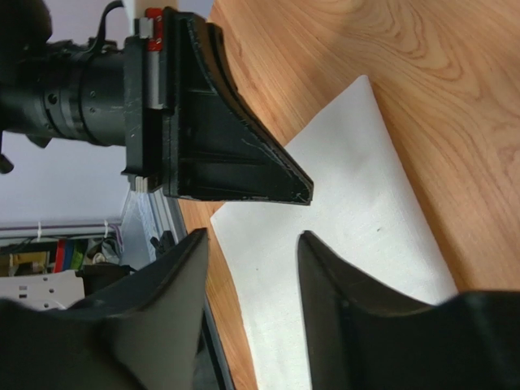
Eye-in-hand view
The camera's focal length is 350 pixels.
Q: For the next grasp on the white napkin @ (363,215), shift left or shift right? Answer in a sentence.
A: To grasp the white napkin, the jaws have to slide right.
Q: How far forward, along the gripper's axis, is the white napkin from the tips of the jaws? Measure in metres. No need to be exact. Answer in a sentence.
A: Only counting the approach direction, the white napkin is forward of the fingertip plane by 0.07 metres.
